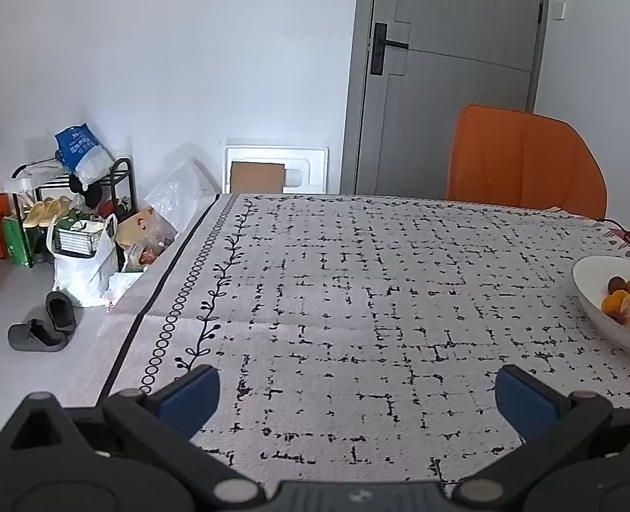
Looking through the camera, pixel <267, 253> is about 0.5 m away.
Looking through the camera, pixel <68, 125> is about 1.7 m away.
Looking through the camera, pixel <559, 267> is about 0.5 m away.
